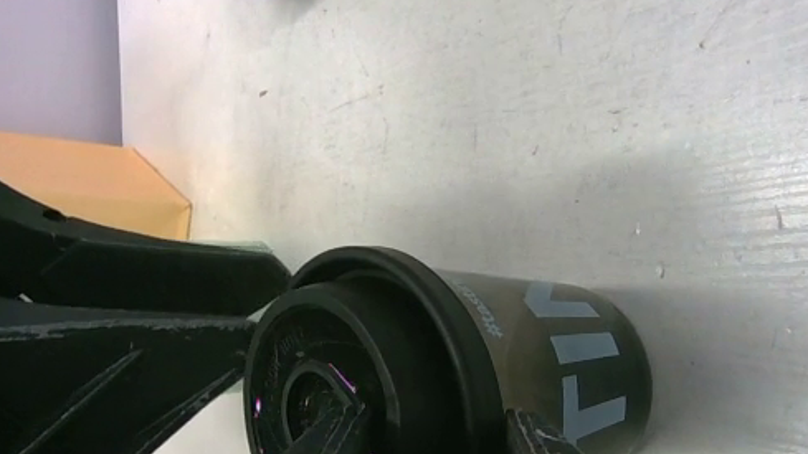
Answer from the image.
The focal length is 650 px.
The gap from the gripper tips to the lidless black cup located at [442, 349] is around 0.5 inches.
